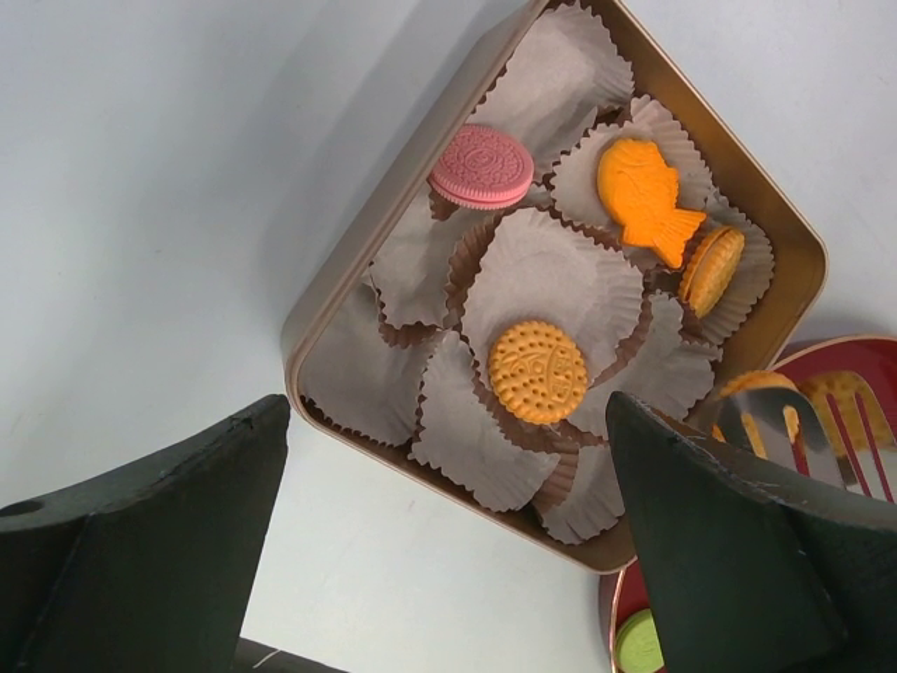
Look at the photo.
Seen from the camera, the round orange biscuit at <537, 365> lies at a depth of 251 millimetres.
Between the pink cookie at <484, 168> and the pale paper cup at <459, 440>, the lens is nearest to the pink cookie.
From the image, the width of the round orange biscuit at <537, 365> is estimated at 48 millimetres.
